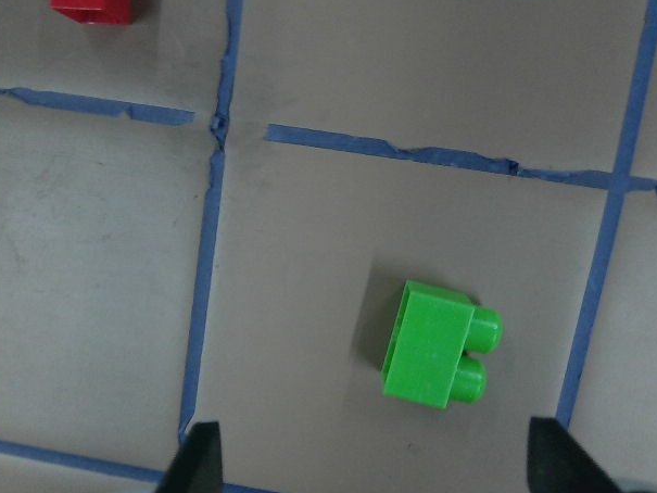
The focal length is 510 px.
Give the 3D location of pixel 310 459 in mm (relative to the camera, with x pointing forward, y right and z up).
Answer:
(336, -12, -142)

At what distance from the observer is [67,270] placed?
13.08 inches

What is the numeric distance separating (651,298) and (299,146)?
0.759ft

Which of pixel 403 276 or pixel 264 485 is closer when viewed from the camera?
pixel 403 276

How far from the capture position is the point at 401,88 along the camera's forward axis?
0.973 feet

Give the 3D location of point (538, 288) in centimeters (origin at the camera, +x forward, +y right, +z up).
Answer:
(30.6, 12.8, -2.5)

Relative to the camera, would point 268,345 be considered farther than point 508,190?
Yes

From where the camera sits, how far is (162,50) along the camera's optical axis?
12.03 inches

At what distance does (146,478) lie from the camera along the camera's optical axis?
1.147 ft

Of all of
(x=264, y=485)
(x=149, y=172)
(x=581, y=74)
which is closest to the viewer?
(x=581, y=74)

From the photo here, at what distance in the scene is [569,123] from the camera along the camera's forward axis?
0.955 feet

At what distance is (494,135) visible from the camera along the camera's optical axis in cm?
29.6

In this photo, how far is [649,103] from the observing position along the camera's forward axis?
0.286 meters

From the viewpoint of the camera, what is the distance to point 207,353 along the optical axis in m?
0.331

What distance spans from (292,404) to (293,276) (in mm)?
86

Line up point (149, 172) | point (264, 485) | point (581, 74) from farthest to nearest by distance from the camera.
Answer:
1. point (264, 485)
2. point (149, 172)
3. point (581, 74)

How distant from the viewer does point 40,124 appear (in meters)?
0.319

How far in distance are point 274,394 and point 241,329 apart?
48mm

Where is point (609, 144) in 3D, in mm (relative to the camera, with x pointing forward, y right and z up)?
(291, 163, 59)

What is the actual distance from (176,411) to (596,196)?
0.980ft

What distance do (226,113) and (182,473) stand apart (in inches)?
9.26

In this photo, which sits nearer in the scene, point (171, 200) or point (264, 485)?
point (171, 200)

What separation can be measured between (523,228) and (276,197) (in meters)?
0.151
